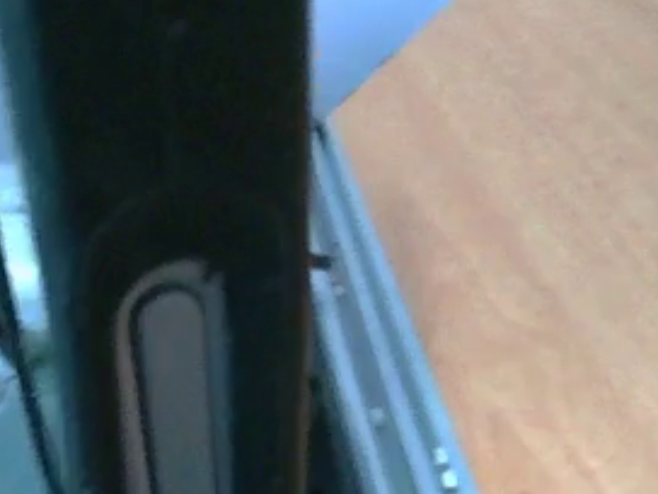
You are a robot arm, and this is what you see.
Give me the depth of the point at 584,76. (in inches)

17.6 in.

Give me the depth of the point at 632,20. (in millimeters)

446 mm.

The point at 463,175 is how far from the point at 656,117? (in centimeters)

9.5 cm.

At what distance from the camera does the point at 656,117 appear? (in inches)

15.6 in.

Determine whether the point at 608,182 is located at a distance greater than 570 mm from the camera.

No.

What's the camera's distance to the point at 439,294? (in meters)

0.421 m.

